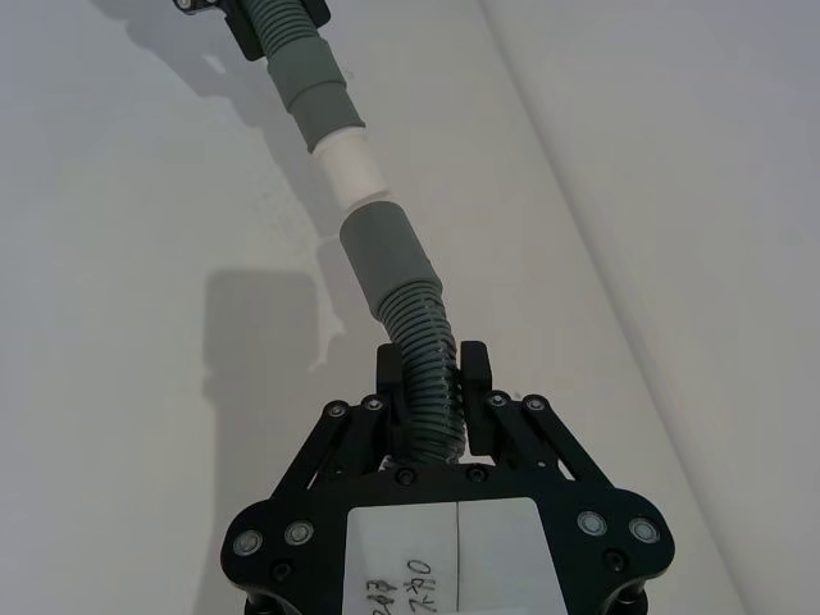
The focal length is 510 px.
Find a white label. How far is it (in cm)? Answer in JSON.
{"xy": [455, 564], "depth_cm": 9.6}
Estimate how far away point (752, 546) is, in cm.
31.8
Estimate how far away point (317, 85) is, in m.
0.168
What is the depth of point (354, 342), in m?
0.239
